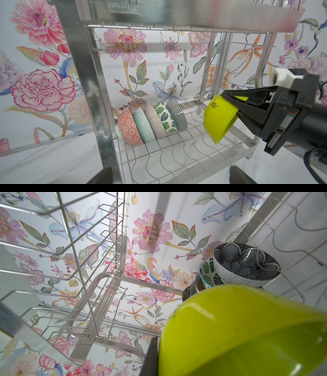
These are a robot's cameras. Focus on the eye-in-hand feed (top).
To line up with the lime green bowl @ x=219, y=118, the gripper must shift right.
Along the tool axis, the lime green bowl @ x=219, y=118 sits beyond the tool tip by 119 mm.
